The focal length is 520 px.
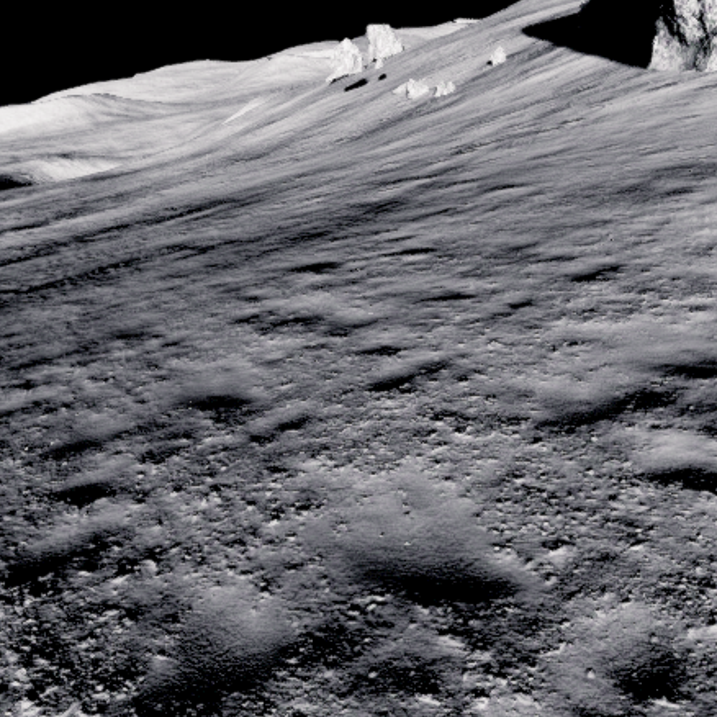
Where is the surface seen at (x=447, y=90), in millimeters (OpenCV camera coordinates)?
(6583, -19485, 40346)

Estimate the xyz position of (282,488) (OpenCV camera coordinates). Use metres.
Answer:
(-0.74, 1.27, 4.98)

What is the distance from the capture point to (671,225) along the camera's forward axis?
9795 mm

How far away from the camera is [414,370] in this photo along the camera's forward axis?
672 cm

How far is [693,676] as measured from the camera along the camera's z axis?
114 inches

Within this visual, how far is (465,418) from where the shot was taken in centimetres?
560

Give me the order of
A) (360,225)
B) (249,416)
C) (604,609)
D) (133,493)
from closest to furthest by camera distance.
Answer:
(604,609) < (133,493) < (249,416) < (360,225)

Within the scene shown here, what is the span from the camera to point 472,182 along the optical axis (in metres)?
16.2

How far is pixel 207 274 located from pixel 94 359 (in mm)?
4872

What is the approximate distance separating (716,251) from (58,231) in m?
38.4

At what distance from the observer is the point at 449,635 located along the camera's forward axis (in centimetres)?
334

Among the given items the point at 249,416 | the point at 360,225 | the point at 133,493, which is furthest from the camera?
the point at 360,225

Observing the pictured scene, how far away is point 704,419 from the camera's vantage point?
5.01 metres

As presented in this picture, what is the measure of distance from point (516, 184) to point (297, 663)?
14.0 metres

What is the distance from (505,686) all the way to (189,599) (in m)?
2.39

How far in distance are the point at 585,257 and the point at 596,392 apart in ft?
14.3

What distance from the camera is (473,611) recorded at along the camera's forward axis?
3.48m

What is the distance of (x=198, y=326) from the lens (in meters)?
9.73

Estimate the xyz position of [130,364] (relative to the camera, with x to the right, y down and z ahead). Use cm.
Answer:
(-374, 12, 863)

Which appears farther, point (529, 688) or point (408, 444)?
point (408, 444)

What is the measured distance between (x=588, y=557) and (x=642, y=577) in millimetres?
365

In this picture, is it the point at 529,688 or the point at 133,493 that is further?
the point at 133,493

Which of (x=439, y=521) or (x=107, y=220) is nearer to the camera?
(x=439, y=521)
